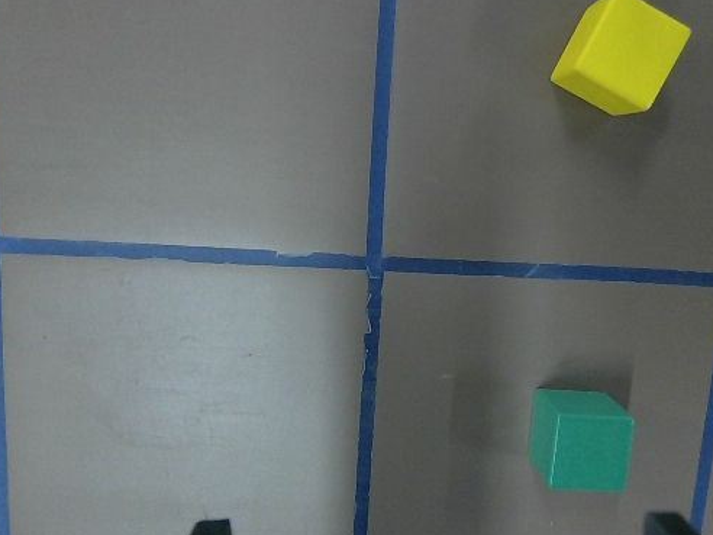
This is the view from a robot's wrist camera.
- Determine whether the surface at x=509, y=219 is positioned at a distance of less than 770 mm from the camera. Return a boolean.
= true
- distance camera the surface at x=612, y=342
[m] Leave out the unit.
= 0.445
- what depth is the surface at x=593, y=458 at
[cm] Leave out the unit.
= 40.4
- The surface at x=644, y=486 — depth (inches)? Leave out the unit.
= 18.1
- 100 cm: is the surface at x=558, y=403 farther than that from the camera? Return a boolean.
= false
